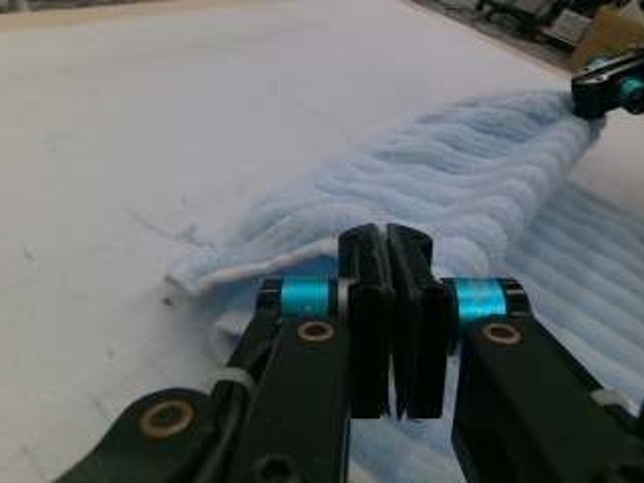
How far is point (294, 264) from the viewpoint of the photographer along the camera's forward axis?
15.5 centimetres

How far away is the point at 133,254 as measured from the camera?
7.02 inches

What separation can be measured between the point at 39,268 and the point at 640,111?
0.293 meters

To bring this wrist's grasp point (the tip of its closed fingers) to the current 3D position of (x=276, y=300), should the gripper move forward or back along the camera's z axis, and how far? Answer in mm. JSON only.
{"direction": "back", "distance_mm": 28}

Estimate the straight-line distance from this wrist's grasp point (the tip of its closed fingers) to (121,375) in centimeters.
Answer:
9.2

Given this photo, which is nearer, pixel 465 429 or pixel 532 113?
pixel 465 429

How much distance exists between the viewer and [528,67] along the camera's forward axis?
0.501 m

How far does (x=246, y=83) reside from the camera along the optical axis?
0.308 metres

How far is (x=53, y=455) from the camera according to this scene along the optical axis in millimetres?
122

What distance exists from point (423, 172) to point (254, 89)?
152 millimetres

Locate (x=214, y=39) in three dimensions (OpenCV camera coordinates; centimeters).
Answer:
(-8.7, -16.4, 35.5)

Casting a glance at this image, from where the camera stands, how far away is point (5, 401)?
0.130 metres

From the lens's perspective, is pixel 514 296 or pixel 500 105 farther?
pixel 500 105

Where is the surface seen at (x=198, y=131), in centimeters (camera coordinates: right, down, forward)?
(-7.1, -6.3, 25.2)

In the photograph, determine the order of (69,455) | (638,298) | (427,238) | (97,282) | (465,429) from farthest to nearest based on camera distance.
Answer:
(638,298)
(97,282)
(69,455)
(427,238)
(465,429)

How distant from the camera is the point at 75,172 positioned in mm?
206

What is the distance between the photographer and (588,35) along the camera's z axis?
8.302 ft

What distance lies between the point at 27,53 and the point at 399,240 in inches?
11.54

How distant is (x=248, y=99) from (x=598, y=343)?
0.806 ft

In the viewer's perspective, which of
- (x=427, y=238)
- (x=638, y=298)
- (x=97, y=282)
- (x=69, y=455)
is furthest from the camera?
(x=638, y=298)

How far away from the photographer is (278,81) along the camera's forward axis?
0.323 metres

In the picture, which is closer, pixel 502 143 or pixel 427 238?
pixel 427 238

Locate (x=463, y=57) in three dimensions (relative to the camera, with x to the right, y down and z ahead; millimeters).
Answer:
(157, -204, 474)

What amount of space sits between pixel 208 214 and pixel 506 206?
0.132 meters

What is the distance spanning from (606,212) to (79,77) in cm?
34.7

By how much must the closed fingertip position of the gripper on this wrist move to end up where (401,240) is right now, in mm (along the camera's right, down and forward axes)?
(3, -6, -16)

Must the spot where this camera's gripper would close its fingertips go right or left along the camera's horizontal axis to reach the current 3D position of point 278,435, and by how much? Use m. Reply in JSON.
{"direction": "left", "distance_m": 0.020}
